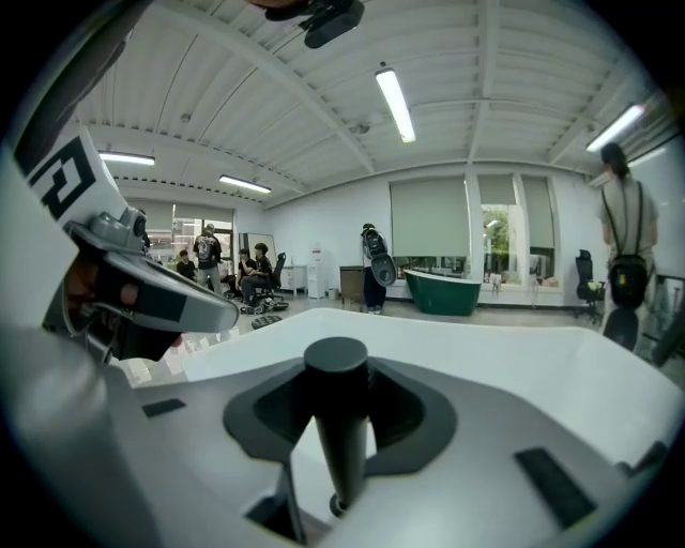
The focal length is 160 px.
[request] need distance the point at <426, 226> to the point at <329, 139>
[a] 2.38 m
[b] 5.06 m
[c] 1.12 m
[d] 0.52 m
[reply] a
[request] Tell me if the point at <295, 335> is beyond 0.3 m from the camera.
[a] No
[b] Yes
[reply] b
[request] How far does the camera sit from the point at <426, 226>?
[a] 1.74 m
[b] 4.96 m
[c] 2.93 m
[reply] c
